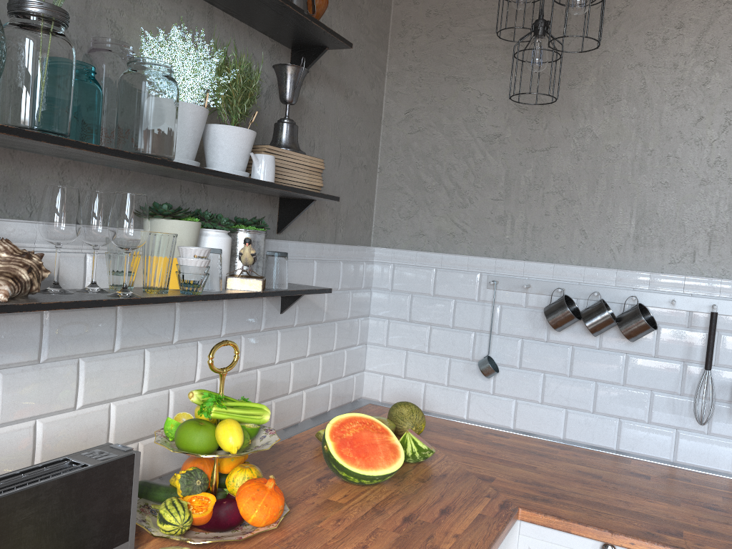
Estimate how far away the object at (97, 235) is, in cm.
136.5
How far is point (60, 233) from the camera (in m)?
1.25
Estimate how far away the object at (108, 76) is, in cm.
145.3
